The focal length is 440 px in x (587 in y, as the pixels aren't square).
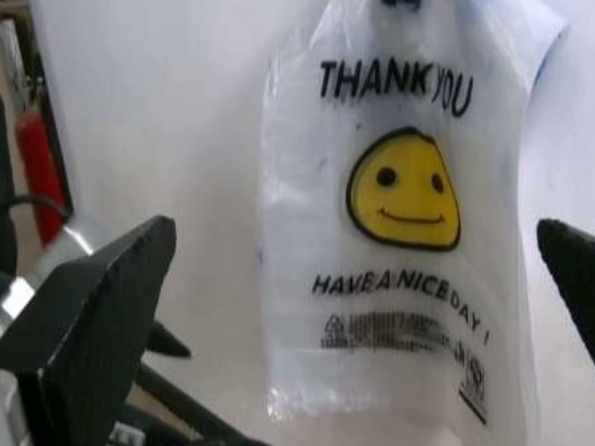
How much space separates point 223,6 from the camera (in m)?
0.517

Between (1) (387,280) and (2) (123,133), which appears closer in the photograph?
(1) (387,280)

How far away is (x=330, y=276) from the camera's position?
43.0cm

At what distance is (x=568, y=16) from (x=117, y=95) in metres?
0.641

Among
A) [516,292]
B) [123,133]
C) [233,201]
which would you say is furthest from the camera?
[123,133]

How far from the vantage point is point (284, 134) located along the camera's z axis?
1.348 ft

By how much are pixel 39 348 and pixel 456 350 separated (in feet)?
1.266

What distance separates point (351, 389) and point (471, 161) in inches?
9.17

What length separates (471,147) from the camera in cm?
31.7

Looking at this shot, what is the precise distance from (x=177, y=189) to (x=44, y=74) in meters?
0.442

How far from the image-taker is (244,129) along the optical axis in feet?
1.792

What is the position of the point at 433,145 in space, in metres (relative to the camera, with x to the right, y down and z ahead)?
(0.116, -0.050, 0.371)

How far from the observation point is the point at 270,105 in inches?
16.28

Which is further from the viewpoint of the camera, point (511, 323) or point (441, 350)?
point (441, 350)

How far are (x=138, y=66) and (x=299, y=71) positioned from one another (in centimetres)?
36.1

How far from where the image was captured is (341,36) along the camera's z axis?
376 millimetres

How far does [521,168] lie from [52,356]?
0.358 metres

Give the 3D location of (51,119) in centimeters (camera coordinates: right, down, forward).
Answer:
(-51.4, -16.1, 91.3)

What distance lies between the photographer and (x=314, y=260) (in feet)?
1.406

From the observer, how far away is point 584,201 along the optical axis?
32.5 cm

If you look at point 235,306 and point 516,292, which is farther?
point 235,306

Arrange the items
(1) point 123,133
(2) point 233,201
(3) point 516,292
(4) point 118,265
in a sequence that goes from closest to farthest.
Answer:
(4) point 118,265
(3) point 516,292
(2) point 233,201
(1) point 123,133

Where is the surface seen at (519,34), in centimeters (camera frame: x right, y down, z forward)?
(14.3, -9.1, 27.5)
